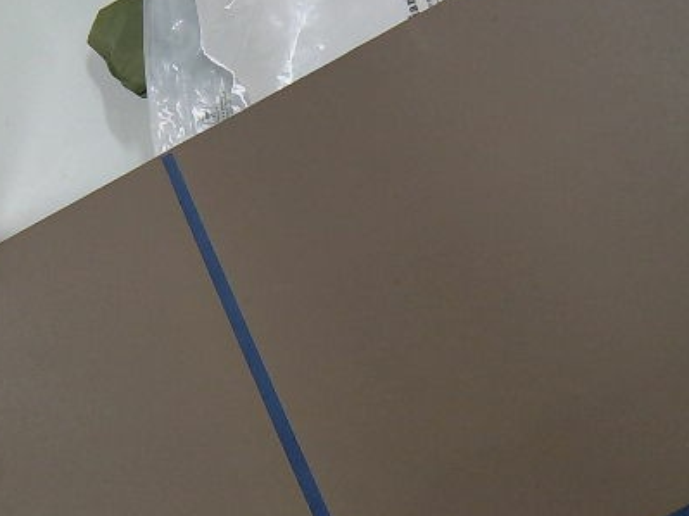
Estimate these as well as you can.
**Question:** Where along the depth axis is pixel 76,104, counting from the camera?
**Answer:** About 31.9 in from the camera.

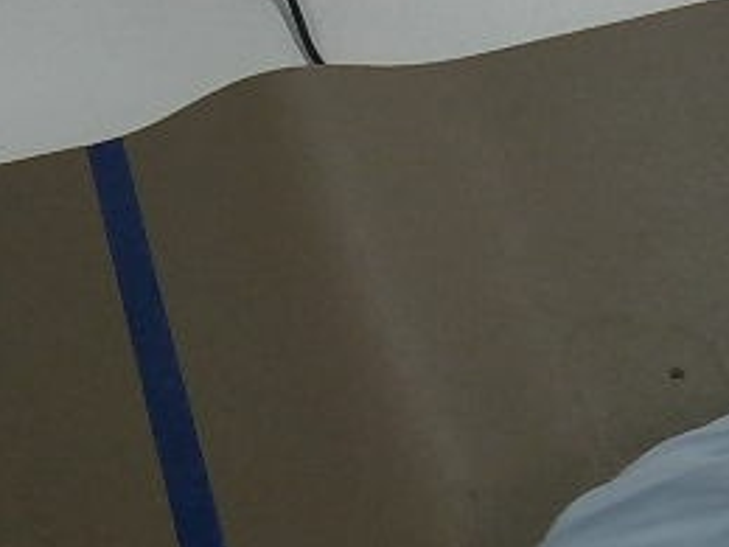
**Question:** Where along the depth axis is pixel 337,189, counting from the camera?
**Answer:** About 13.7 in from the camera.

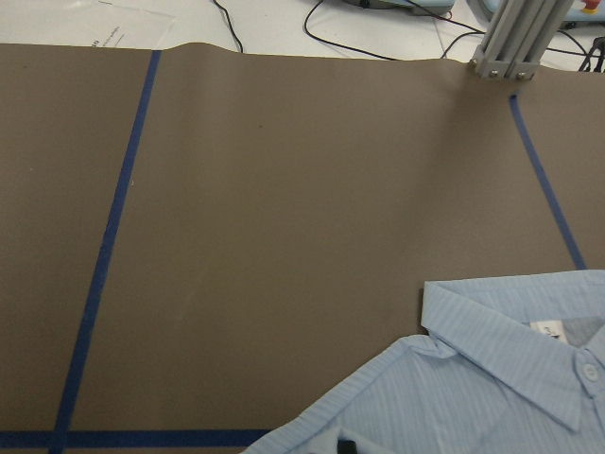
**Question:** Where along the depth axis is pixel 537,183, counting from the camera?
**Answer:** About 16.8 in from the camera.

